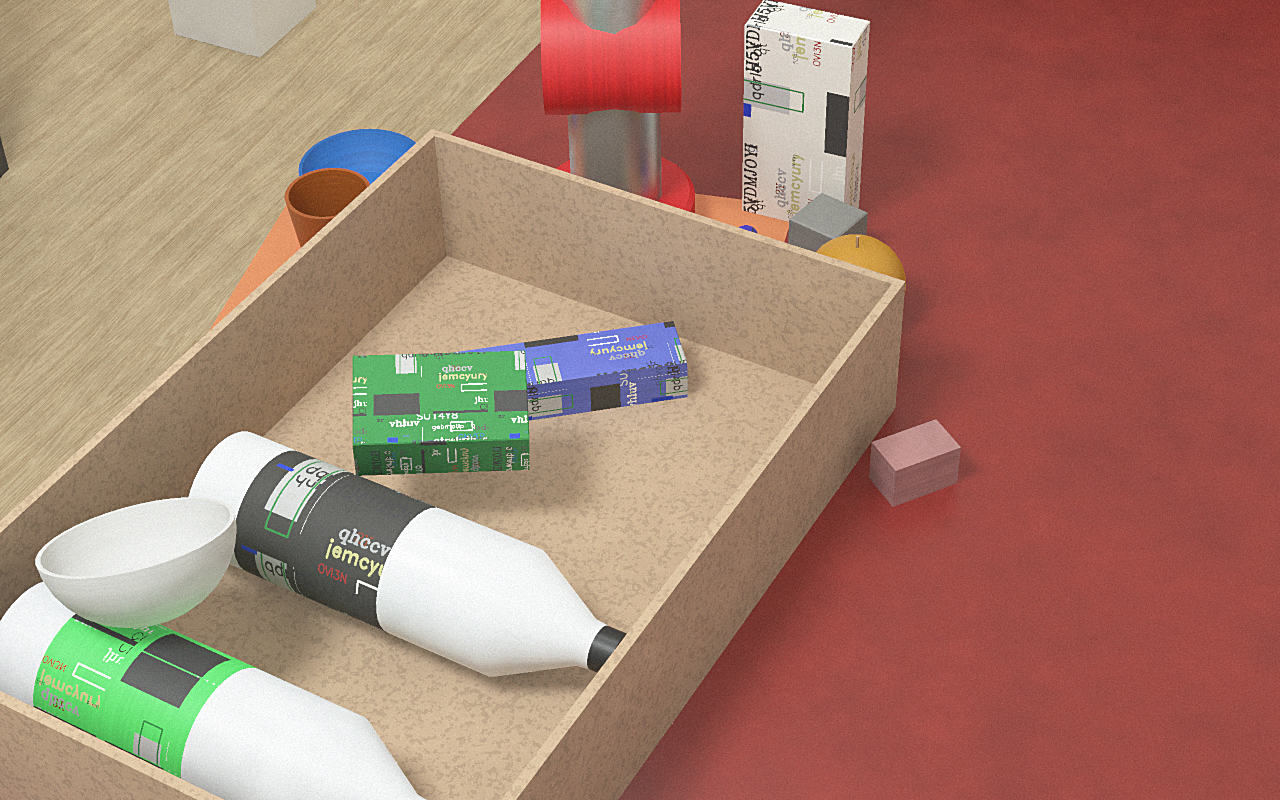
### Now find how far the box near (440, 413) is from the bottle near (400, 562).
Around 0.4 ft.

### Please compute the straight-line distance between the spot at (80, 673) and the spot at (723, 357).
Around 1.8 ft.

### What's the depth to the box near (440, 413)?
Around 4.7 ft.

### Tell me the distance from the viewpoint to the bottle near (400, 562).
Around 4.5 ft.

